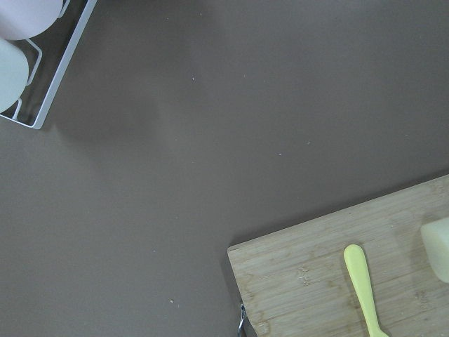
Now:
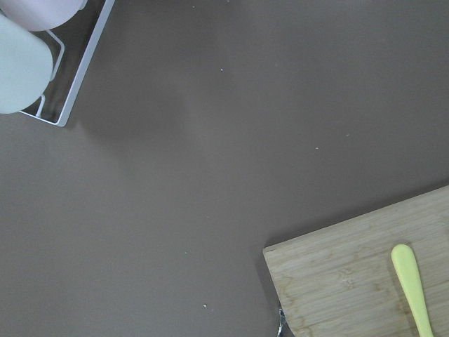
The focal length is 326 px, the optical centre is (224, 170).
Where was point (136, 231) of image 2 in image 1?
[108, 230]
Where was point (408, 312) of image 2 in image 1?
[358, 307]
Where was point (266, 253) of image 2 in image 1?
[229, 252]
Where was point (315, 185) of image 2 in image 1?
[277, 189]
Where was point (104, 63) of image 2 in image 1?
[80, 69]
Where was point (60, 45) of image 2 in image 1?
[38, 52]
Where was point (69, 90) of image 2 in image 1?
[46, 94]
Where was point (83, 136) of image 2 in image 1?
[59, 138]
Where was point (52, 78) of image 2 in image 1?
[29, 83]
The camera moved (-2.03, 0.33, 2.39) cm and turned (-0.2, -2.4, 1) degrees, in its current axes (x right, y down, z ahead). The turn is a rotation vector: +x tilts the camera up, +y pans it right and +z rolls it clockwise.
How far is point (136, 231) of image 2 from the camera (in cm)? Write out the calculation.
In image 1: (108, 230)
Lens distortion: small
With the camera's turn undone = (108, 230) rotated by (0.2, 2.4, -1) degrees = (124, 230)
Disparity in x = 124 − 136 = -12 px
Pixels from centre = 124 − 224 = -100 px
Depth = (focal length × move right − pixels from centre × move ahead) ÷ disparity = (326 × (-2.03) − (-100) × 2.39) ÷ (-12) = (-661.78 − (-239)) ÷ (-12) = -422.78 ÷ (-12) = 35.2 cm
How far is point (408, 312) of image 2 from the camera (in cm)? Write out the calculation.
In image 1: (358, 307)
Lens distortion: small
With the camera's turn undone = (358, 307) rotated by (0.2, 2.4, -1) degrees = (376, 306)
Disparity in x = 376 − 408 = -32 px
Pixels from centre = 376 − 224 = 152 px
Depth = (focal length × move right − pixels from centre × move ahead) ÷ disparity = (326 × (-2.03) − 152 × 2.39) ÷ (-32) = (-661.78 − 363.28) ÷ (-32) = -1025.06 ÷ (-32) = 32.0 cm
